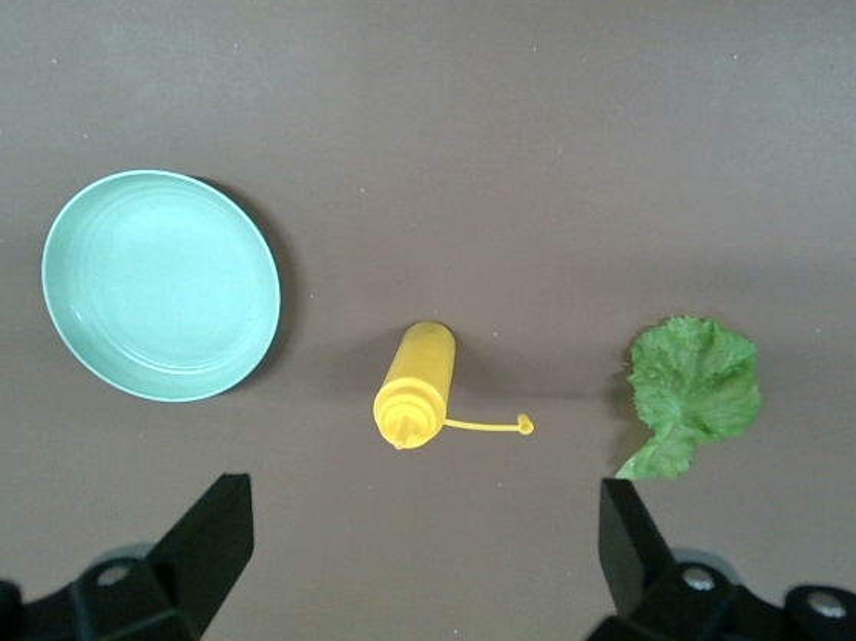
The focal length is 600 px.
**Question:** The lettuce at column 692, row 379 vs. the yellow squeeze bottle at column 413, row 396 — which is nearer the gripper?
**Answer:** yellow squeeze bottle

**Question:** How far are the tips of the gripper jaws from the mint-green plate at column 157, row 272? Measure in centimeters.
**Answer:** 43.0

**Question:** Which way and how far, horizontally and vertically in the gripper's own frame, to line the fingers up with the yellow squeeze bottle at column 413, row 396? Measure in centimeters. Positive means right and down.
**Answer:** [-2.3, 4.1]

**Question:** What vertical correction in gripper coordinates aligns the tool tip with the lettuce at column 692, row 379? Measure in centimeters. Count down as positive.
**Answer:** 7.2

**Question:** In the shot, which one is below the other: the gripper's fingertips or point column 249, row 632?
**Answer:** point column 249, row 632

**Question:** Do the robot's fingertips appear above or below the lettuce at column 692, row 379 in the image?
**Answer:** below

